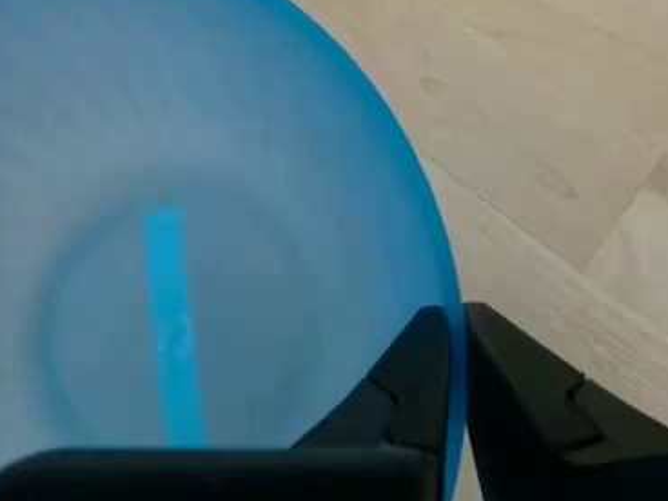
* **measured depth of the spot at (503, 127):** 0.187 meters.
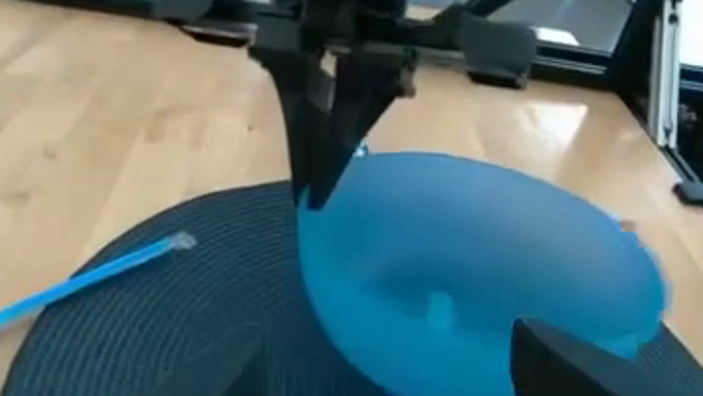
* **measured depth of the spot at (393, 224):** 0.356 meters.
